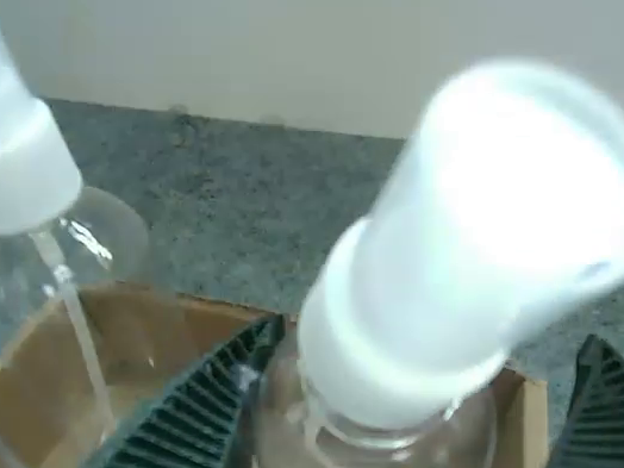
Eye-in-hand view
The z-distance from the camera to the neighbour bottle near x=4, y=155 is 10.0 centimetres.
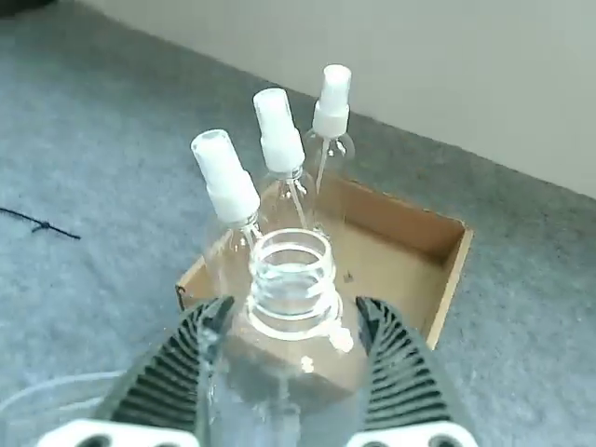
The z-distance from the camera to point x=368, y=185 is 40.2 centimetres.
